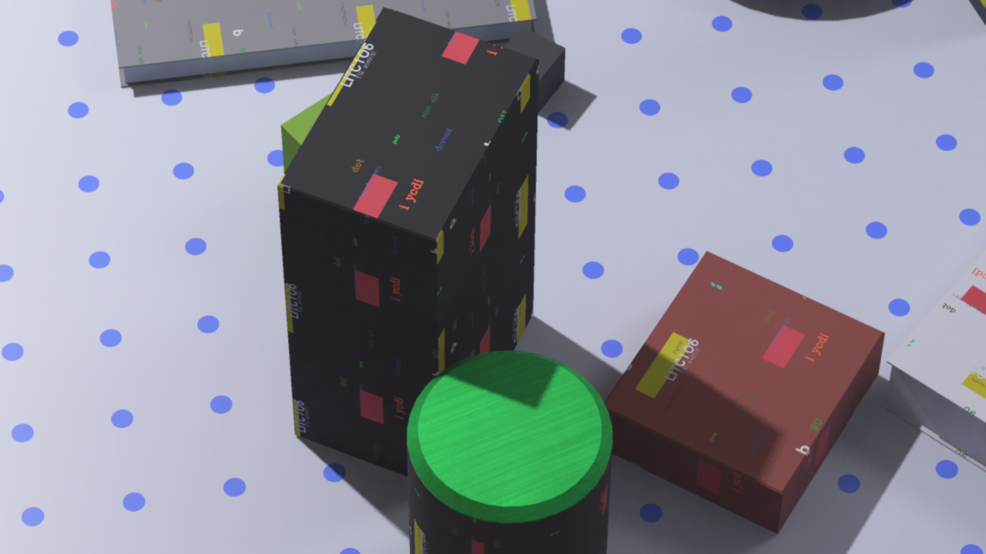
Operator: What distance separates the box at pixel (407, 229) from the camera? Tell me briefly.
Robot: Its depth is about 1.32 m.
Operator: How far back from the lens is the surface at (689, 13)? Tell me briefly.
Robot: I'd say 1.59 m.
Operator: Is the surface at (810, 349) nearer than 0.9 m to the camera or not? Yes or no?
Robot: no
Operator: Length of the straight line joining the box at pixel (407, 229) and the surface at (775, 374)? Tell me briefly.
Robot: Just about 0.20 m.
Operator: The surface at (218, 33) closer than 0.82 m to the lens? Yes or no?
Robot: no
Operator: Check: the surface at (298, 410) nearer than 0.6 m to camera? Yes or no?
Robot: no
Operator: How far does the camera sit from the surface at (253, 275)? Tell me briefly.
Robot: Somewhere near 1.51 m.
